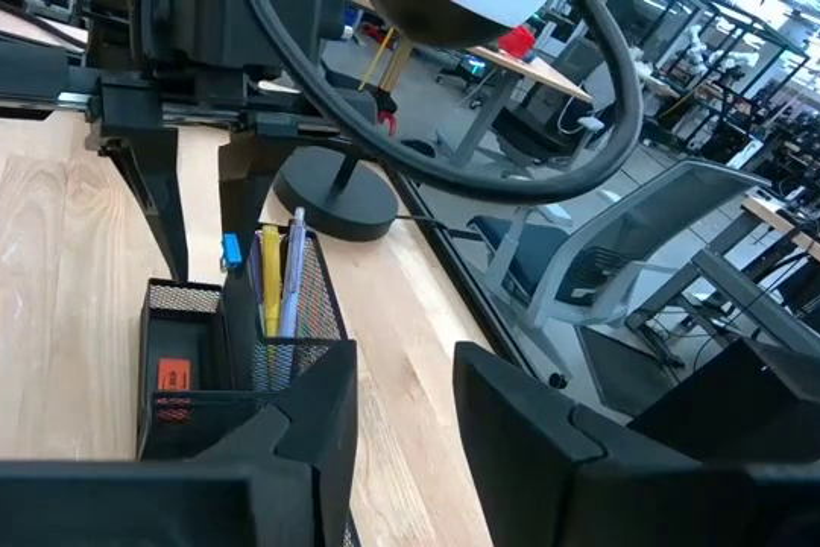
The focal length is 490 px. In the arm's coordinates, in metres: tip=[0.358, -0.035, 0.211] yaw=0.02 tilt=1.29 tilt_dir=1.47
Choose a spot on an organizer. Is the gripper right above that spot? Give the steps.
Organizer: pixel (216, 366)
Spot straight below the gripper: below the image
Gap right in the image ≈ -0.032 m
Gap up in the image ≈ 0.155 m
Image right, in the arm's axes = (cos(yaw), sin(yaw)) = (cos(0.02), sin(0.02)) = (1.000, 0.020)
Image up, in the arm's axes = (-sin(yaw), cos(yaw)) = (-0.020, 1.000)
Move = gap right * image right + gap up * image up = -0.032 * (1.000, 0.020) + 0.155 * (-0.020, 1.000) = (-0.035, 0.154) m
New position = tip + move = (0.358, -0.035) + (-0.035, 0.154) = (0.323, 0.119) m
Length of the move = sqrt((-0.035)^2 + 0.154^2) = 0.158 m
Lined up (within 0.02 m)? 0.158 >= 0.02, so no
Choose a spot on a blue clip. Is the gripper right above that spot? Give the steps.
Blue clip: pixel (233, 260)
Spot straight below the gripper: below the image
Gap right in the image ≈ -0.041 m
Gap up in the image ≈ 0.126 m
Image right, in the arm's axes = (cos(yaw), sin(yaw)) = (cos(0.02), sin(0.02)) = (1.000, 0.020)
Image up, in the arm's axes = (-sin(yaw), cos(yaw)) = (-0.020, 1.000)
Move = gap right * image right + gap up * image up = -0.041 * (1.000, 0.020) + 0.126 * (-0.020, 1.000) = (-0.044, 0.125) m
New position = tip + move = (0.358, -0.035) + (-0.044, 0.125) = (0.314, 0.090) m
Length of the move = sqrt((-0.044)^2 + 0.125^2) = 0.133 m
Lined up (within 0.02 m)? 0.133 >= 0.02, so no
